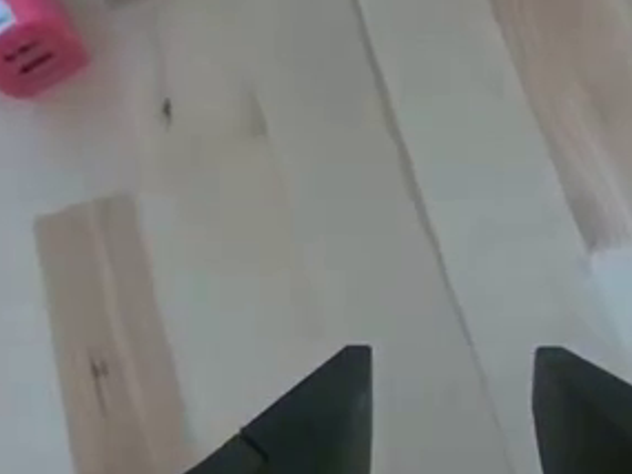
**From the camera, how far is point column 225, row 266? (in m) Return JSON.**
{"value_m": 0.248}

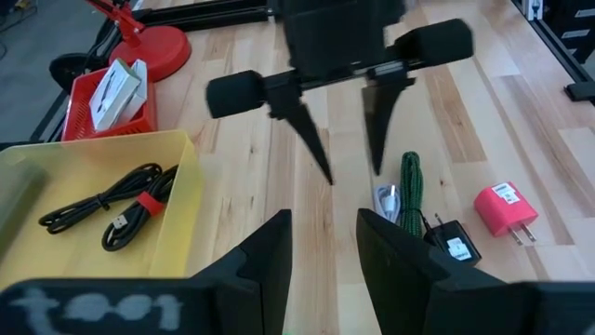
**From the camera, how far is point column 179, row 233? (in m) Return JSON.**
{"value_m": 0.312}

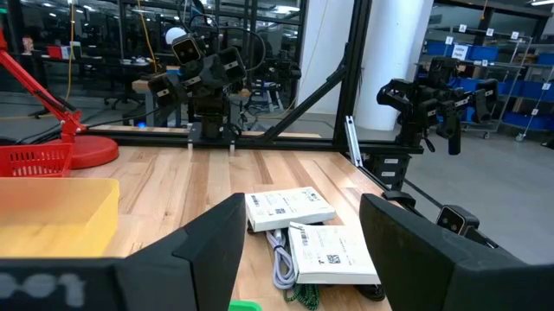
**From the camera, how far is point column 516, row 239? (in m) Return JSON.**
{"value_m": 1.923}

